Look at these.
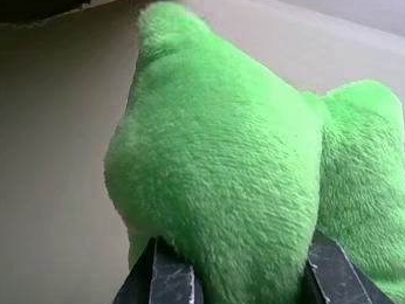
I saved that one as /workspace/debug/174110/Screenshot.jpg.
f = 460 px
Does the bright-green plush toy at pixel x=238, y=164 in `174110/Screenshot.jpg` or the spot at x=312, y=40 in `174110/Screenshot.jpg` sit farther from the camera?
spot at x=312, y=40 in `174110/Screenshot.jpg`
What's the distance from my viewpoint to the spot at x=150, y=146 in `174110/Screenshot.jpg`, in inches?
3.2
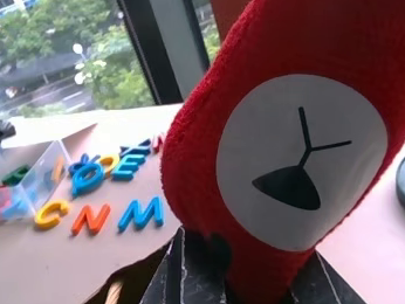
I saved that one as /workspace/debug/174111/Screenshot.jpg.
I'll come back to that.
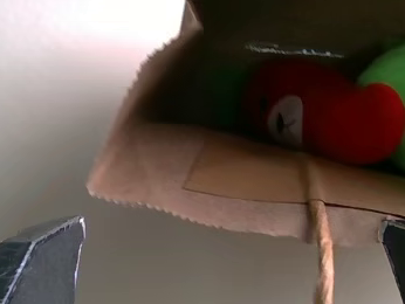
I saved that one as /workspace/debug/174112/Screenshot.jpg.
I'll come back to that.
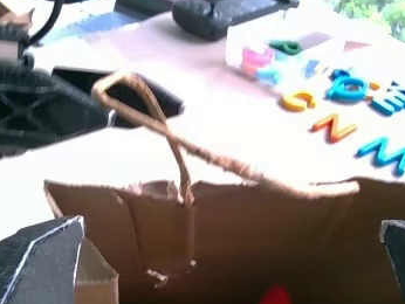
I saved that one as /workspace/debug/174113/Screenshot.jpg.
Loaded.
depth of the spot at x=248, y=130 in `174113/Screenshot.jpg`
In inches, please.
19.2
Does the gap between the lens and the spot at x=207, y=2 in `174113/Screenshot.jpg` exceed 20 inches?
Yes
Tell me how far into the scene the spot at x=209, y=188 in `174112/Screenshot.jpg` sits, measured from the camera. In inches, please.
4.5
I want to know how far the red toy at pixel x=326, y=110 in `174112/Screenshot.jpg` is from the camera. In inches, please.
6.9
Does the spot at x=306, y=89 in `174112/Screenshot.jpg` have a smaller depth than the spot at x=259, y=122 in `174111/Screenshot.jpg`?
No
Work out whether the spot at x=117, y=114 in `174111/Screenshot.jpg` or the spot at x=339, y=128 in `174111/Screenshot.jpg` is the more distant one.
spot at x=117, y=114 in `174111/Screenshot.jpg`
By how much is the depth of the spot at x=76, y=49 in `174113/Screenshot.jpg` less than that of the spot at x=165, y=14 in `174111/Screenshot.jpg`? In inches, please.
13.0
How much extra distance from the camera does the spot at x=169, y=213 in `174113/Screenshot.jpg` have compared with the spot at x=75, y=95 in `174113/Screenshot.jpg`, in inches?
1.4
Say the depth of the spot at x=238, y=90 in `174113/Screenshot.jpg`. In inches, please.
21.6
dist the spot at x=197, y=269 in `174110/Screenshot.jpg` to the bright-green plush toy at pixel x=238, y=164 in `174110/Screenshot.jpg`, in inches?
0.7
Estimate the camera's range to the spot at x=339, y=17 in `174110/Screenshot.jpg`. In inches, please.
7.8
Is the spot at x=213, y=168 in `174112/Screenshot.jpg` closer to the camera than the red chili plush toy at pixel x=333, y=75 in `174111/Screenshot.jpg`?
No
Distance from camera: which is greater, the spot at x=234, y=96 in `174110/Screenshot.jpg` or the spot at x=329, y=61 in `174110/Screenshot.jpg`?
spot at x=329, y=61 in `174110/Screenshot.jpg`
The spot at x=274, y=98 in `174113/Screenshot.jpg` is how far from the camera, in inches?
21.2
